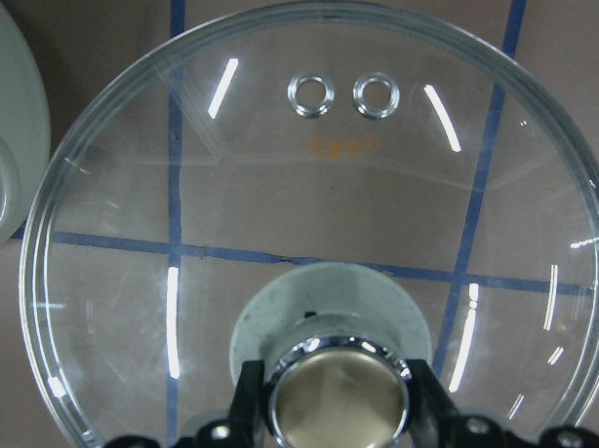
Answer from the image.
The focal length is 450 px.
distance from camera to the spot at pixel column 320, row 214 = 36.1 cm
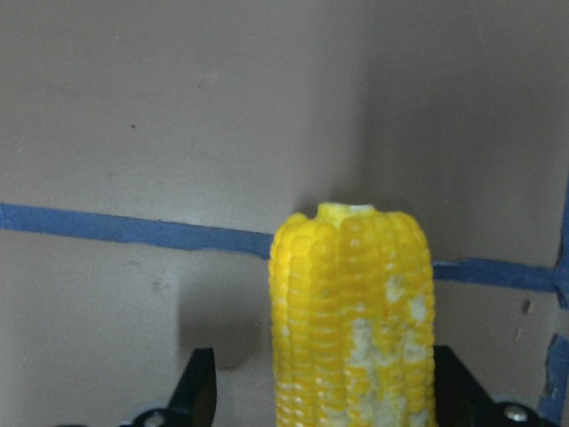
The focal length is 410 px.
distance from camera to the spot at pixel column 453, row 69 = 15.5 cm
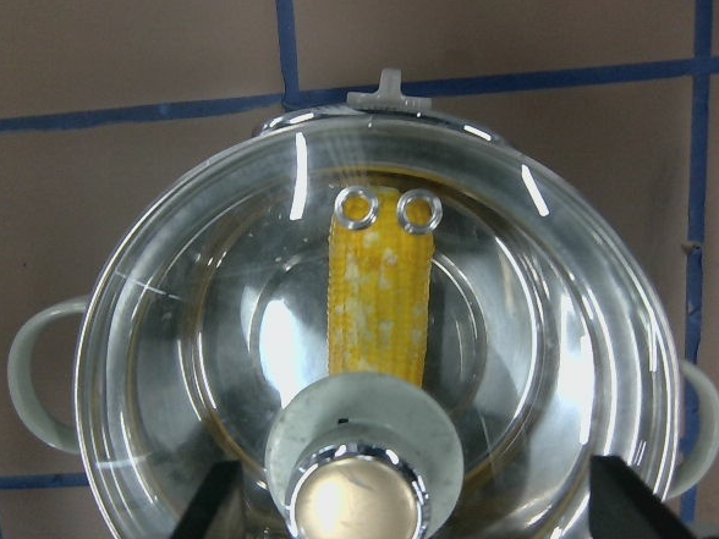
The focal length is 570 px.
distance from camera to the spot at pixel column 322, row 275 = 31.9 cm
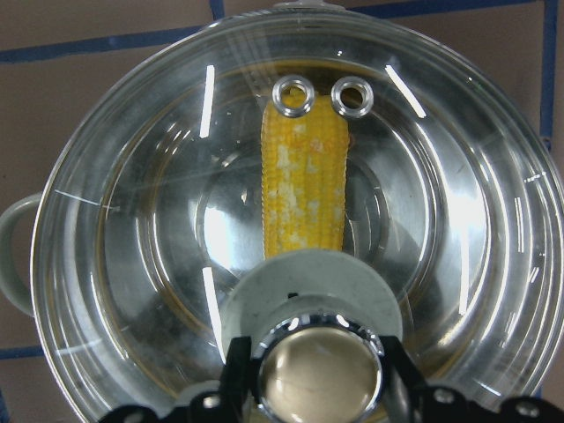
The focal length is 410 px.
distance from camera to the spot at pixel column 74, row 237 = 19.4 cm
